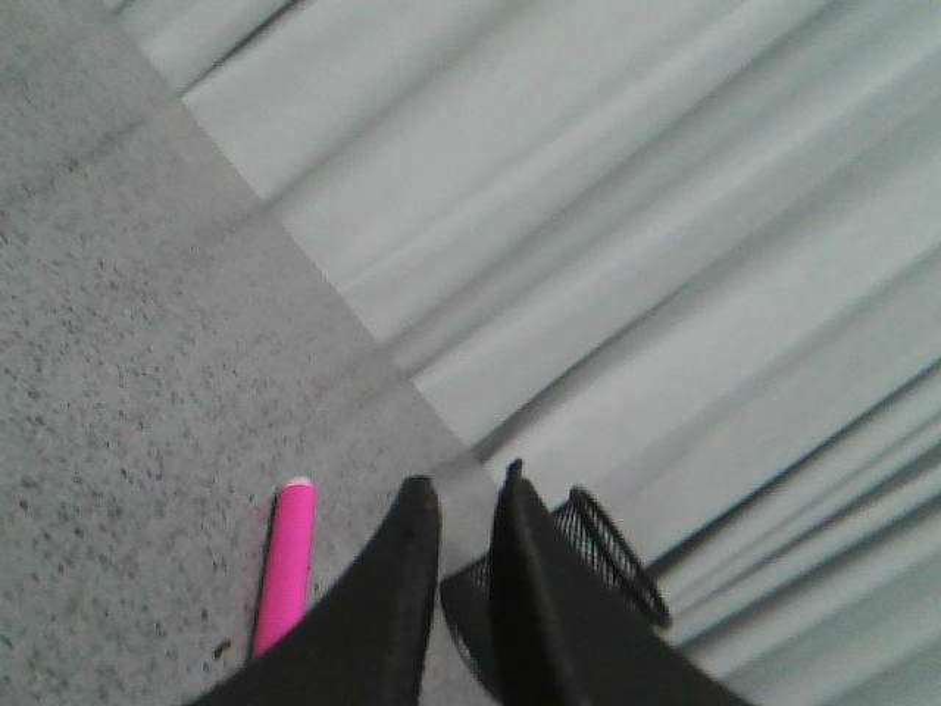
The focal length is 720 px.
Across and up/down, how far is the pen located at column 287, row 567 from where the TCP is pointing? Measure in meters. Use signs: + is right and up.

[-0.066, -0.108]

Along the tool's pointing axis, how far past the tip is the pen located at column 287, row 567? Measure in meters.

0.125

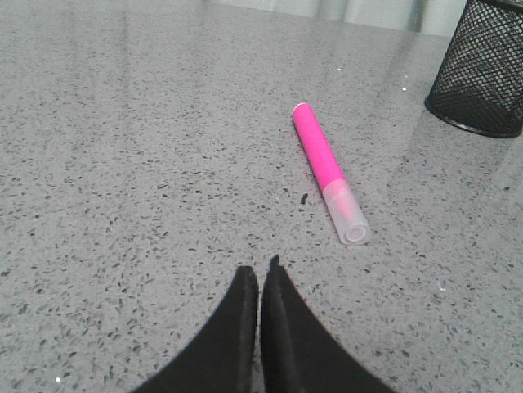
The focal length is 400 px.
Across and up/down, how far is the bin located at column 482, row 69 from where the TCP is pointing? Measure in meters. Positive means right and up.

[0.173, 0.042]

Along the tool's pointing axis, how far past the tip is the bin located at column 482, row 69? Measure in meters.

0.223

